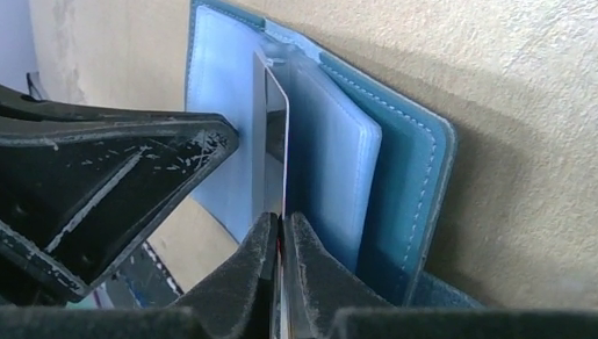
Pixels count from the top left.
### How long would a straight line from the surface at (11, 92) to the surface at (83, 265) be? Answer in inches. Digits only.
3

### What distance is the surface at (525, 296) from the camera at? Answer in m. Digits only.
0.12

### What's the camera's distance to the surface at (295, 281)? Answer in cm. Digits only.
9

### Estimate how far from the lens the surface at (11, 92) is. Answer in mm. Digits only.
194

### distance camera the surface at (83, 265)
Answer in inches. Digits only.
7

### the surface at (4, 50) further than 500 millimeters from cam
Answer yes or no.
Yes.

